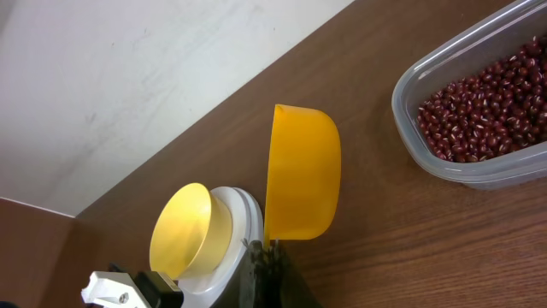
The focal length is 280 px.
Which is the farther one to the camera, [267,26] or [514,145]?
[267,26]

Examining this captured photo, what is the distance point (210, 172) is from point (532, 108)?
442 mm

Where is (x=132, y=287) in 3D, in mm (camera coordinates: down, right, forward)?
(103, -107, 213)

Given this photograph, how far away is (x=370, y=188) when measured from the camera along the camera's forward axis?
290mm

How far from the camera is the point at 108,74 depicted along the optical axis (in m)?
0.552

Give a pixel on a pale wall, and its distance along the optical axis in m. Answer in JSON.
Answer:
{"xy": [129, 78], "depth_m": 0.562}

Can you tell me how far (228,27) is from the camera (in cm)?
49.8

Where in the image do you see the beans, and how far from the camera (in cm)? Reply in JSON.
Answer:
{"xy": [491, 103], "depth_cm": 21.2}

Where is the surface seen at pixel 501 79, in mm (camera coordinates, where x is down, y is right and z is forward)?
(-58, 181, 215)

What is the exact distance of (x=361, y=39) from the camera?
1.352 feet

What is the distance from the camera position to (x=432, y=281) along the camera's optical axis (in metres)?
0.217

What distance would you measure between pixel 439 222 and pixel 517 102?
108 millimetres

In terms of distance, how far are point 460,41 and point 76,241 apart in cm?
104.5

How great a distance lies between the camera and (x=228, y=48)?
1.729 ft

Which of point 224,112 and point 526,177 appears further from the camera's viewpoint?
point 224,112

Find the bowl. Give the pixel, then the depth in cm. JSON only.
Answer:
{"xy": [190, 231], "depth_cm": 39.2}

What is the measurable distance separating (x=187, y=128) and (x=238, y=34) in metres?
0.278

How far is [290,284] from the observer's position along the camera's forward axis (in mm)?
64

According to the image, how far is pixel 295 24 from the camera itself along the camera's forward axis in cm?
50.0

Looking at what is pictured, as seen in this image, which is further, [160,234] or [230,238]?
[160,234]
